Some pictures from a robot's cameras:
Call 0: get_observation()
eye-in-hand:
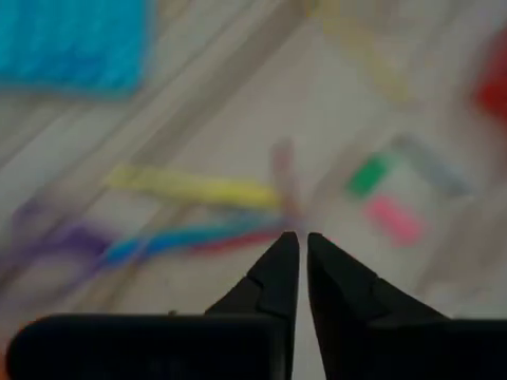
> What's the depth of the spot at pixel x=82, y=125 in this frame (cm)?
28.8cm
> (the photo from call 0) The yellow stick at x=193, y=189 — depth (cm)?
28.5cm
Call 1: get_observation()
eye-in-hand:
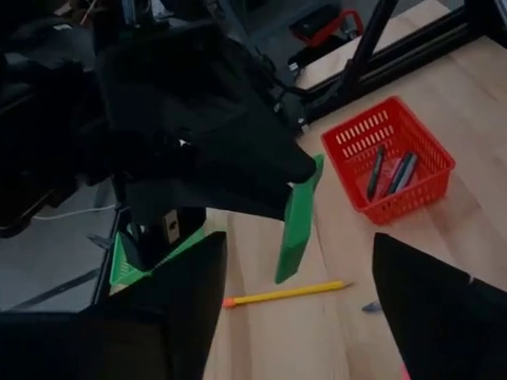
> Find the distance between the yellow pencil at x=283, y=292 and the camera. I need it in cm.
41.3cm
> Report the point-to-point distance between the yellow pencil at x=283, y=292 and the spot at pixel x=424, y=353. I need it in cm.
34.9cm
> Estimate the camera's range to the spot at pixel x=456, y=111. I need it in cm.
44.4cm
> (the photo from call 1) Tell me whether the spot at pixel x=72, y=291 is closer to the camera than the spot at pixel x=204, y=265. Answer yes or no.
No
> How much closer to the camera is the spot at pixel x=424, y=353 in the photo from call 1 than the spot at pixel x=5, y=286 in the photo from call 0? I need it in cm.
18.1cm
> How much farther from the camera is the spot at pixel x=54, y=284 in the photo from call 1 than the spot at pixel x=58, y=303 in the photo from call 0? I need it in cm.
218.6cm
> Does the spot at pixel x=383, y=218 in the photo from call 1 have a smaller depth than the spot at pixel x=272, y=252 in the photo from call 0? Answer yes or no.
No
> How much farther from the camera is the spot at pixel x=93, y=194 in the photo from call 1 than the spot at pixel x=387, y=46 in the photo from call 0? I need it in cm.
267.2cm
